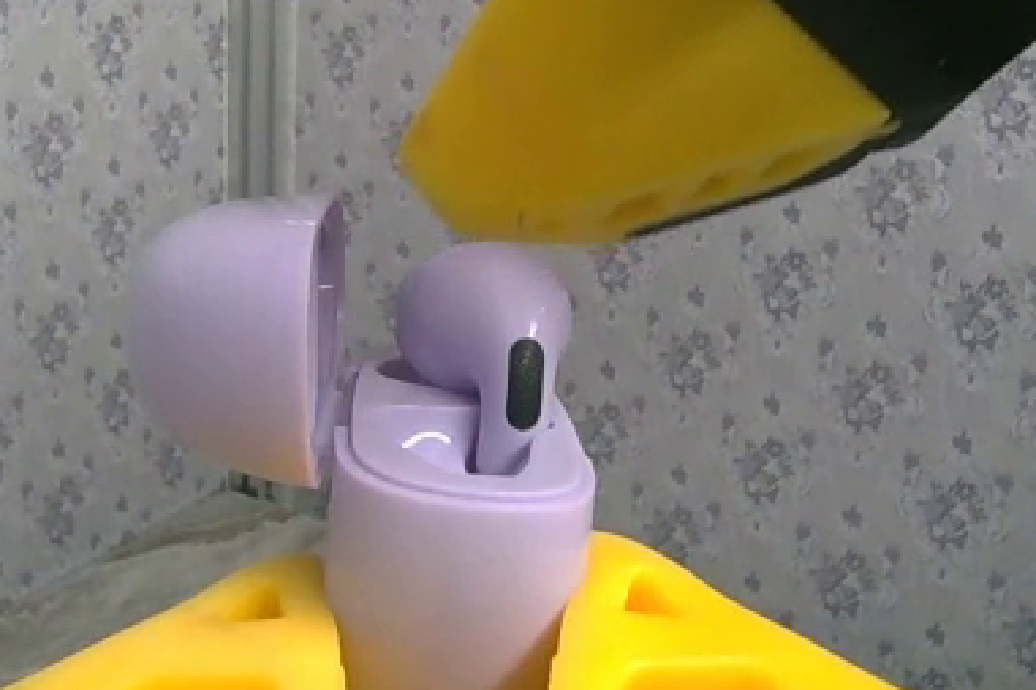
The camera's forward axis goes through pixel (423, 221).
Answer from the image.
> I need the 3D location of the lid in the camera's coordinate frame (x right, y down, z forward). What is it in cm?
(-1.3, 0.5, 7.7)
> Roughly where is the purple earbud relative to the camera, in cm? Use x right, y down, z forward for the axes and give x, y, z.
(0.5, 0.7, 8.2)
